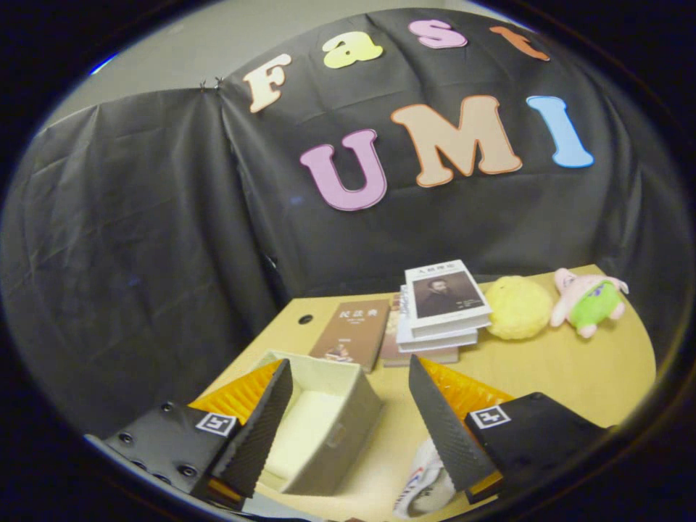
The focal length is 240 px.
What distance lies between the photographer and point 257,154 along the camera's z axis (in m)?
0.88

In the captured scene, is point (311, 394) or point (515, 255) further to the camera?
point (515, 255)

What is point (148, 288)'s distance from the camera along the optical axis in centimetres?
59.1

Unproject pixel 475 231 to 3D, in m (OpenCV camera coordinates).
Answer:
(0.412, -0.113, 0.692)

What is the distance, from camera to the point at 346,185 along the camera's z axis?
811 millimetres

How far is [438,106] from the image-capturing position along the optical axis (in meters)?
0.54

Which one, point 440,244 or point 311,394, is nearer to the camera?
point 311,394

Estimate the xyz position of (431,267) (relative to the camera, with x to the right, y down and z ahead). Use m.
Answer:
(0.231, 0.021, 0.633)

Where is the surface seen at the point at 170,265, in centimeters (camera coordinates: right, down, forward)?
(-63.3, 1.1, 67.4)

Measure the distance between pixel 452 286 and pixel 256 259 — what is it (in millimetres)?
762

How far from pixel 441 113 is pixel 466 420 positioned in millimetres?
808

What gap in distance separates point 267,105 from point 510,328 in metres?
1.19

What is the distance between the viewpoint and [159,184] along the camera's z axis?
642mm

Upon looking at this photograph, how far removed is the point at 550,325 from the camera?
37.3 cm

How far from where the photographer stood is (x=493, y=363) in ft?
1.20

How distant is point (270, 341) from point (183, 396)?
1.512 ft

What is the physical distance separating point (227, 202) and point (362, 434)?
97.9cm

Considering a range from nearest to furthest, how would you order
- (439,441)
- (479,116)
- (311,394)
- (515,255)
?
(439,441) < (311,394) < (479,116) < (515,255)

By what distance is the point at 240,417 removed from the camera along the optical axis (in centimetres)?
6.9

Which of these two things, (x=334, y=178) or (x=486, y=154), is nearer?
(x=486, y=154)

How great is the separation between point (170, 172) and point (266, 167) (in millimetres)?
416

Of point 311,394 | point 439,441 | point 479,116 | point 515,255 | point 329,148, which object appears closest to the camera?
point 439,441

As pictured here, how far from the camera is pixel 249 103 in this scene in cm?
76.5
